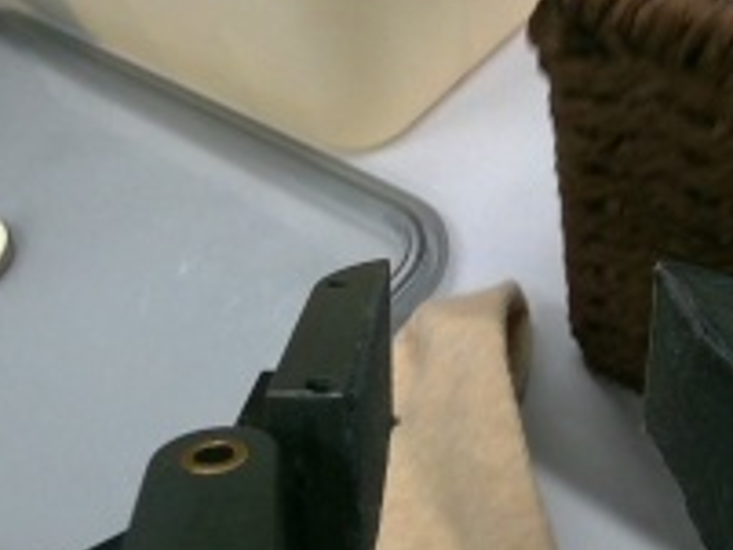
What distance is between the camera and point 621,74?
0.424 feet

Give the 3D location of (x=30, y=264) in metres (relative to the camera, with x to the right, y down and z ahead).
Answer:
(-0.113, -0.004, 0.283)

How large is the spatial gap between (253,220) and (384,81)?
2.53 inches

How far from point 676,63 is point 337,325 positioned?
0.07 metres

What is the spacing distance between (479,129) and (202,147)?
10.4 cm

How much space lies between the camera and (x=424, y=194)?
0.27 m

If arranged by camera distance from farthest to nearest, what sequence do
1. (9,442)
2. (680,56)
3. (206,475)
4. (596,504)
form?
(9,442), (596,504), (680,56), (206,475)

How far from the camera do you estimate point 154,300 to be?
0.853ft

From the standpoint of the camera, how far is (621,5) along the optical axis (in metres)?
0.12

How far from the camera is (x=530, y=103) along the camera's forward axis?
0.28 m

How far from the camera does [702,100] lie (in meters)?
0.12

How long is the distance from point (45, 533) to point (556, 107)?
16.8 centimetres

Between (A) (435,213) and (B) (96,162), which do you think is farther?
(B) (96,162)

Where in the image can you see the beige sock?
[468,548]

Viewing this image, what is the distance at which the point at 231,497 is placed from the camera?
6.4cm

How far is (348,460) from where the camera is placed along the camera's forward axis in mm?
74

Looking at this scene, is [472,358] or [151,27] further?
[151,27]

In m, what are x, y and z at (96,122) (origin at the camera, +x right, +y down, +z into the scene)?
(-0.106, -0.061, 0.329)
